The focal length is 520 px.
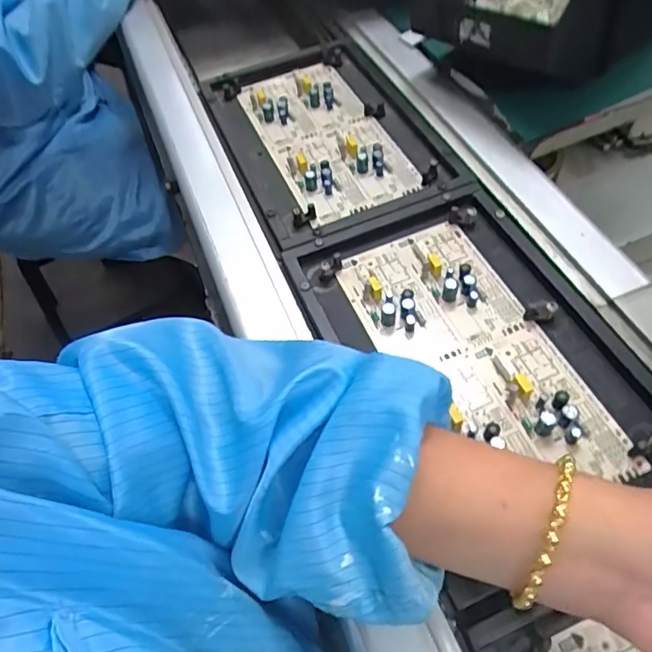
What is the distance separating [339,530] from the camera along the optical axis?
0.718 ft

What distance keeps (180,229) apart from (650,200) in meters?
0.703

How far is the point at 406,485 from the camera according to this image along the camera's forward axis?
19.9cm

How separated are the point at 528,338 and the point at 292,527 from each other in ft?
0.706

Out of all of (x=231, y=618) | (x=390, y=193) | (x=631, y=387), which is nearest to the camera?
(x=231, y=618)

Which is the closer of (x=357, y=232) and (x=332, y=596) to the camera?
(x=332, y=596)

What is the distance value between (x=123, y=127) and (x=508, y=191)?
0.604 m

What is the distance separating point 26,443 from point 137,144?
731mm

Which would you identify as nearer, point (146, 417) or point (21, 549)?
point (21, 549)

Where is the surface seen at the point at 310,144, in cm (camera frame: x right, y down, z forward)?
(-1.5, -17.6, 50.8)

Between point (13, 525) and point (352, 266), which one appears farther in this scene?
point (352, 266)

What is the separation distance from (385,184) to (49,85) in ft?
1.228

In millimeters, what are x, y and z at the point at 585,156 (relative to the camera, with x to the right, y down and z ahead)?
(312, -203, 625)

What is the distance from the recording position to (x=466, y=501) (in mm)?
204

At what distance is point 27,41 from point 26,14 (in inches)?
1.40

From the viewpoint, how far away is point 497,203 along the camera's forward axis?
42.0cm

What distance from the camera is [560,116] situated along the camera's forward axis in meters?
0.470

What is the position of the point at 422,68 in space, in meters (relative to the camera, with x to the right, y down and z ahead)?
(0.106, -0.281, 0.570)

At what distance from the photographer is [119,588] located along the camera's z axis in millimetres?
190

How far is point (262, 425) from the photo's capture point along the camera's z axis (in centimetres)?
22.2

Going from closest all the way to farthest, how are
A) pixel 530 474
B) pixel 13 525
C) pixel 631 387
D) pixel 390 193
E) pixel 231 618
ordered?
pixel 13 525 < pixel 530 474 < pixel 231 618 < pixel 631 387 < pixel 390 193

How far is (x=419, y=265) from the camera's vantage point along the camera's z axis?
0.397 metres

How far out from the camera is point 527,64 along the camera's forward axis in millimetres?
441
